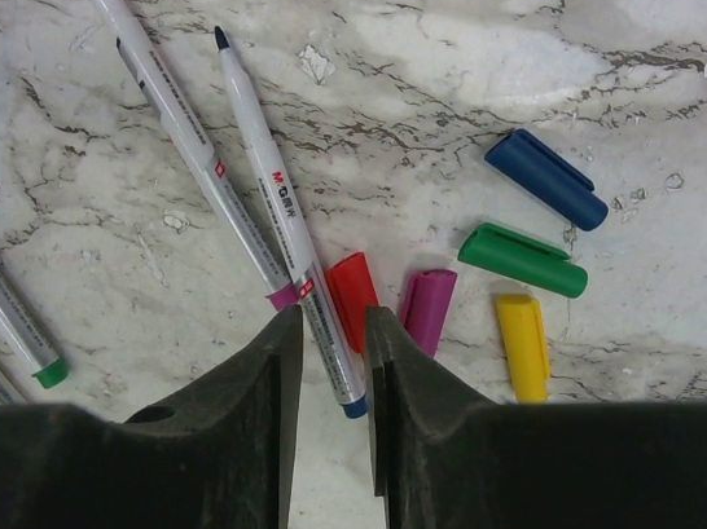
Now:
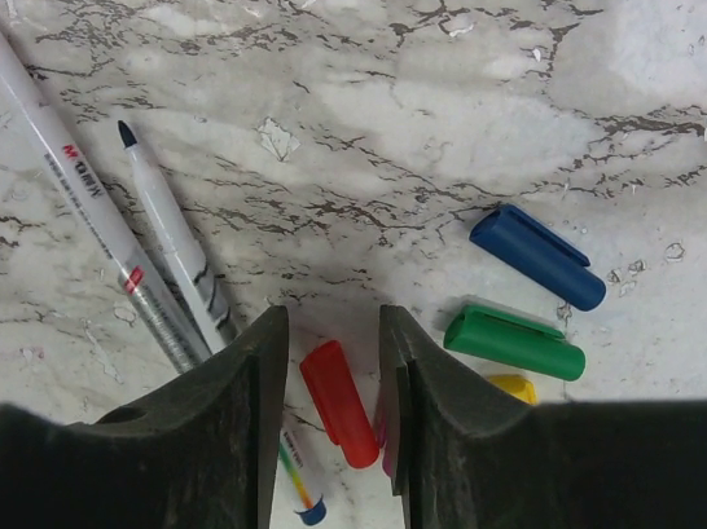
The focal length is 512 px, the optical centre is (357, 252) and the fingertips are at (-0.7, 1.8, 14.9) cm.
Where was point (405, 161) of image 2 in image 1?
[429, 87]
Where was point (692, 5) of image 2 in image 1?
out of view
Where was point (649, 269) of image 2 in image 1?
[650, 198]
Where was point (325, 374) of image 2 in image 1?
[350, 286]
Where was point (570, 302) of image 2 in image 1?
[575, 223]
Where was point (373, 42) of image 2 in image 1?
out of view
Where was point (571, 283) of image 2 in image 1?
[577, 205]
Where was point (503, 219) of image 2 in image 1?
[514, 140]
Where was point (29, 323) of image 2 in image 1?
[89, 227]
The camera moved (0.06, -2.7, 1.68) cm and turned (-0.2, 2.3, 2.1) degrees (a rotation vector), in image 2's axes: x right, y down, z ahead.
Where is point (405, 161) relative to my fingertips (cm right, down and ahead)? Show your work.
Match in image 1: (429, 87)
Lens distortion: small
With the camera's turn undone = (429, 87) rotated by (0.2, -2.3, -2.1) degrees = (402, 84)
Shift in y = 84 - 161 = -77 px
Pixels from centre = 84 - 252 = -168 px
Depth = (focal length * move down - pixels from centre * move ahead) / shift = (512 * (-2.7) - (-168) * 1.68) / (-77) = (-1382.4 - (-282.24)) / (-77) = -1100.16 / (-77) = 14.3 cm
Right of the camera = (x - centre x) * depth / focal length = (405 - 357) * 14.3 / 512 = 1.3 cm
Down from the camera = (y - centre y) * depth / focal length = (161 - 252) * 14.3 / 512 = -2.5 cm
Offset = (right, down, depth) - fingertips = (1.3, -2.5, 14.3) - (-0.7, 1.8, 14.9) = (2.0, -4.3, -0.6) cm
Would closing now pinch that exact spot? no
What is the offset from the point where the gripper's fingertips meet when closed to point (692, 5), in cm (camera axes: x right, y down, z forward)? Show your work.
Match in image 1: out of view, so can't triangulate
Estimated depth ≈ 13.1 cm
Right of the camera ≈ 8.7 cm
Down from the camera ≈ -6.4 cm
Offset = (right, down, depth) - fingertips = (8.7, -6.4, 13.1) - (-0.7, 1.8, 14.9) = (9.4, -8.2, -1.8) cm
Would closing now pinch that exact spot? no
